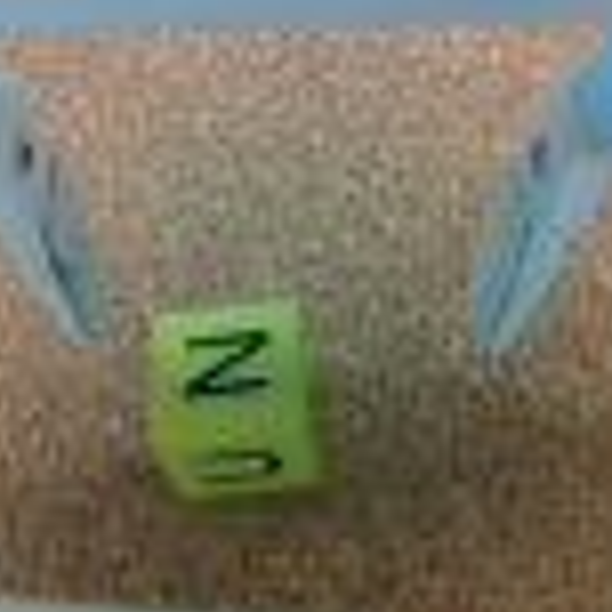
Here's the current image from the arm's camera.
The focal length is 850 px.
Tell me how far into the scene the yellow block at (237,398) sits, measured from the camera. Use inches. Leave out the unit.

7.5

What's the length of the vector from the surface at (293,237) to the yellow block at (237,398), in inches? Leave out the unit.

3.0

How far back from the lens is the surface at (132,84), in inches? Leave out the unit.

11.8

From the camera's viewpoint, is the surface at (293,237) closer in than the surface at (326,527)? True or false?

false

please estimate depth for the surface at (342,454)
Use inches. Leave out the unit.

8.4

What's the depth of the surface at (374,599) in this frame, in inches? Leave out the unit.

7.7

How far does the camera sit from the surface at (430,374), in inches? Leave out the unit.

8.8

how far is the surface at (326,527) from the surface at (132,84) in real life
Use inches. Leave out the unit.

6.9

